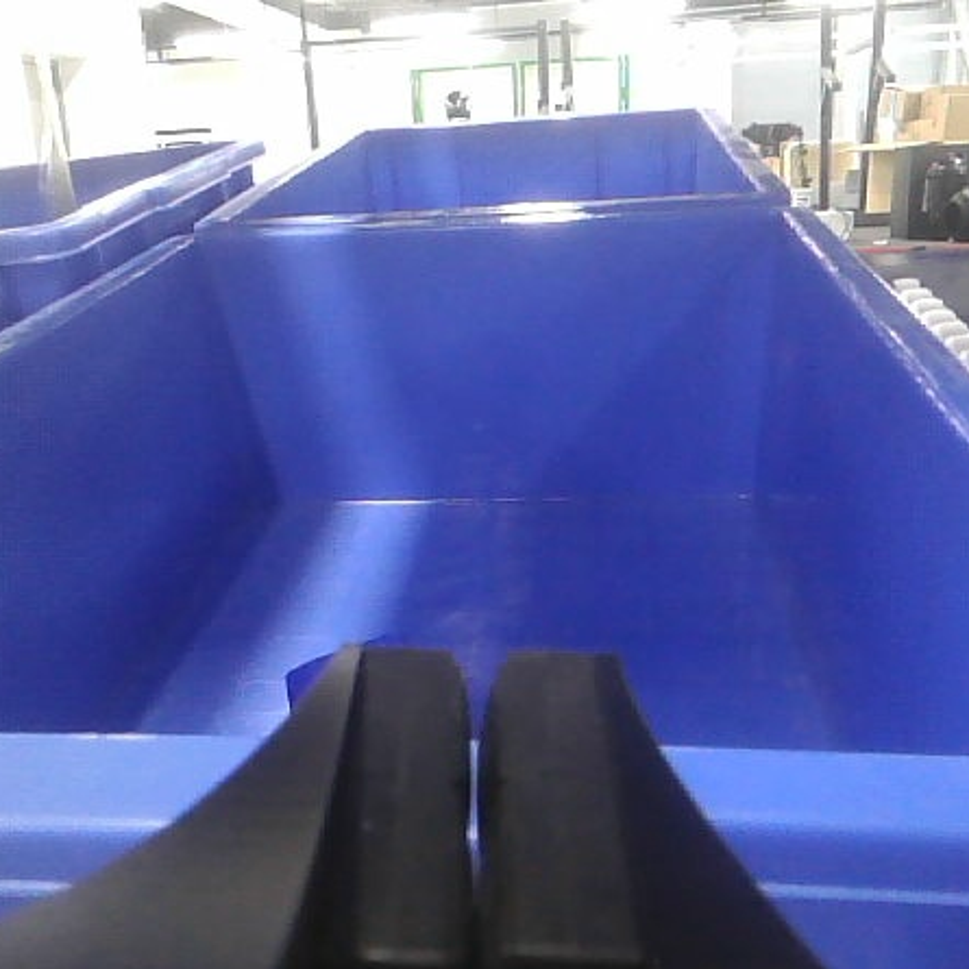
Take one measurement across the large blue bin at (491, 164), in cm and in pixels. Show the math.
Actual size ~ 31.3 cm
Edge pixels: (293, 170), (757, 156)
Apparent size = sqrt((757 - 293)**2 + (170 - 156)**2) = 464 px
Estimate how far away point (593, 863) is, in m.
0.081
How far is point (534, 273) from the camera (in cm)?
58.6
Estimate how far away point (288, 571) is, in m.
0.583
